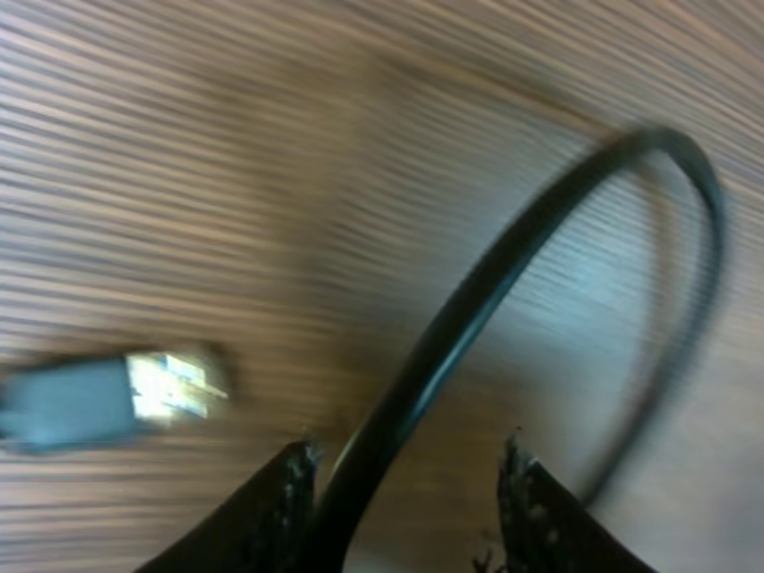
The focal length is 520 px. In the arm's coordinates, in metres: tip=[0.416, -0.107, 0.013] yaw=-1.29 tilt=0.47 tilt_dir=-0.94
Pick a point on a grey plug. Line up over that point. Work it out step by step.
Grey plug: pixel (113, 397)
Where the gripper would land: (364, 408)
Error right in the image ~ -0.048 m
Error up in the image ~ 0.014 m
Image right, in the arm's axes = (cos(yaw), sin(yaw)) = (cos(-1.29), sin(-1.29)) = (0.277, -0.961)
Image up, in the arm's axes = (-sin(yaw), cos(yaw)) = (0.961, 0.277)
Move = error right * image right + error up * image up = -0.048 * (0.277, -0.961) + 0.014 * (0.961, 0.277) = (0.000, 0.050) m
Goal = tip + move = (0.416, -0.107) + (0.000, 0.050) = (0.416, -0.057) m
Distance to move = sqrt(0.000**2 + 0.050**2) = 0.050 m
Already lined up (within 0.02 m)? 0.050 >= 0.02, so no
